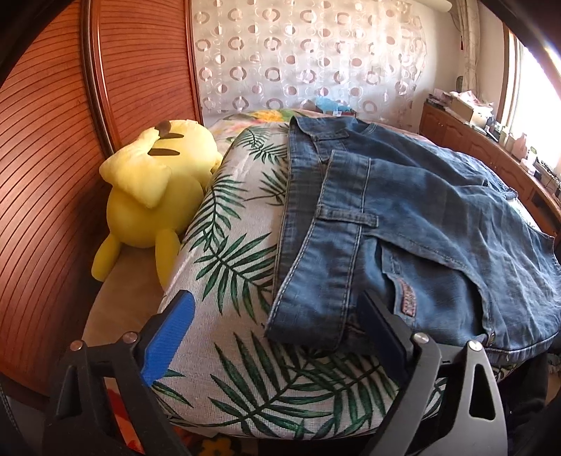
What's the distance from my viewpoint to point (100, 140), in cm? About 42.8 centimeters
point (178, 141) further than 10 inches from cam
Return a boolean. True
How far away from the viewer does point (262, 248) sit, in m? About 0.174 meters
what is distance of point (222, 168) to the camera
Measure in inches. About 10.5 inches
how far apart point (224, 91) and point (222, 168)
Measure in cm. About 194.1 centimeters
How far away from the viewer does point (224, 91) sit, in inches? About 65.9 inches
